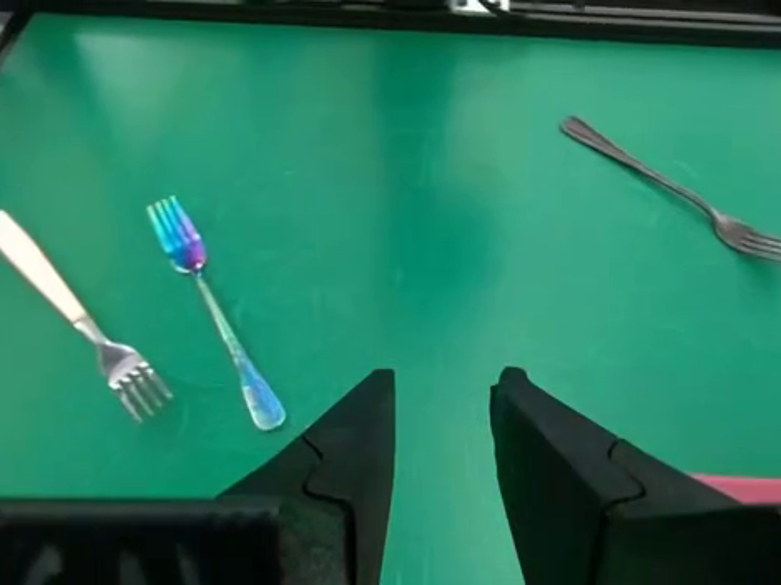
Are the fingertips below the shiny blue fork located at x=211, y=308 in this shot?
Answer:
Yes.
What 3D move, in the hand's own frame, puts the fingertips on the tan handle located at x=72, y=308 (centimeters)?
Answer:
22.0 centimeters to the left, 7.0 centimeters down and 23.0 centimeters forward.
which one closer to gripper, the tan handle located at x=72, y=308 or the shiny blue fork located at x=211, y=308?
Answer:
The shiny blue fork.
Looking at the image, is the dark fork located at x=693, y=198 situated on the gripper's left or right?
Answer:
Right.
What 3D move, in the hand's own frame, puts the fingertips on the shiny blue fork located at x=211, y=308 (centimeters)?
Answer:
13.0 centimeters to the left, 7.2 centimeters down and 23.5 centimeters forward.
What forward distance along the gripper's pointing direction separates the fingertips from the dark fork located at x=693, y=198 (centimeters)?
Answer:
30.7 centimeters.
